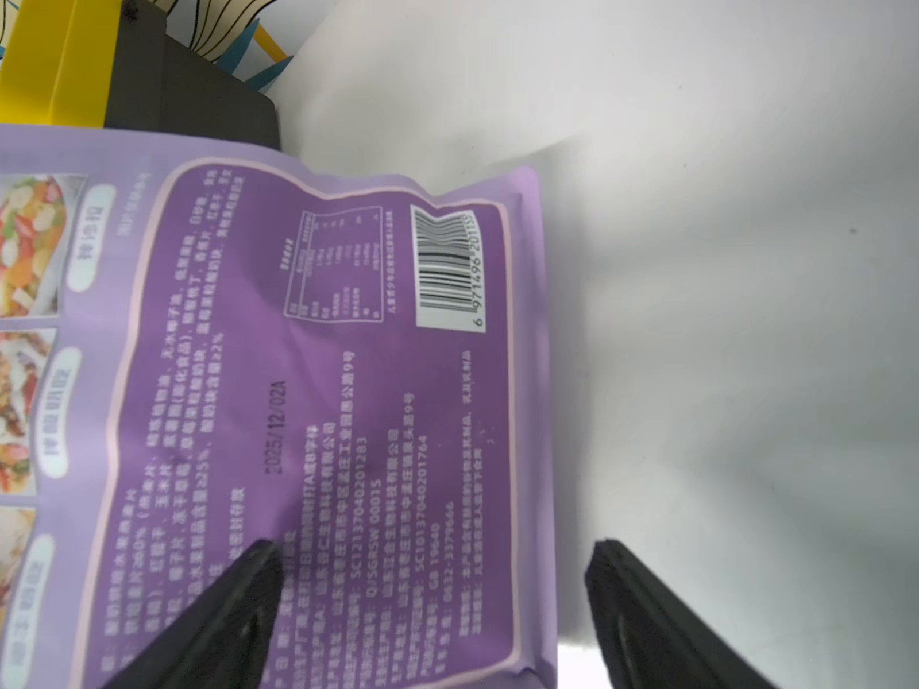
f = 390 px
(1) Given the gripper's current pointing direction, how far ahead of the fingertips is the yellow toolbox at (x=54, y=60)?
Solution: ~23.6 cm
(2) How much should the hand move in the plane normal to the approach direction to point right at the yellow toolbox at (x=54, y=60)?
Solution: Left: 25.2 cm / up: 12.7 cm
